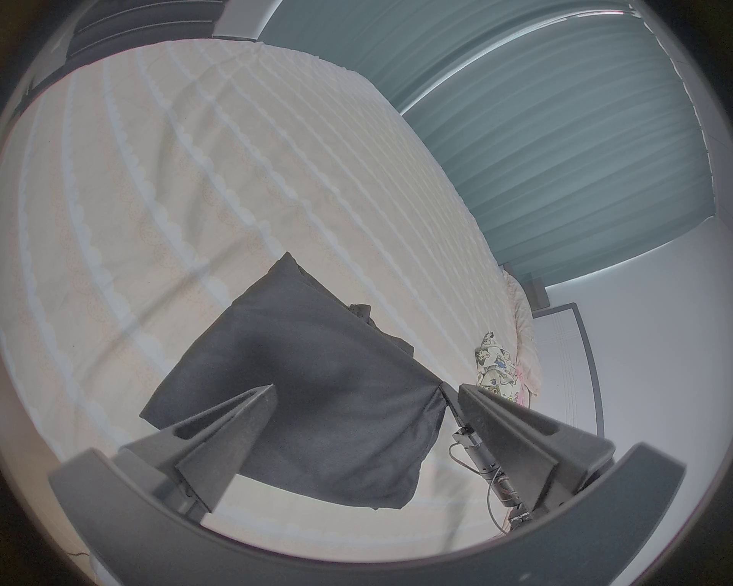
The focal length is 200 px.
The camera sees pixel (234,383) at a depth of 13.0 cm.
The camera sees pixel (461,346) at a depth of 44.6 cm.
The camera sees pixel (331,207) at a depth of 28.7 cm.
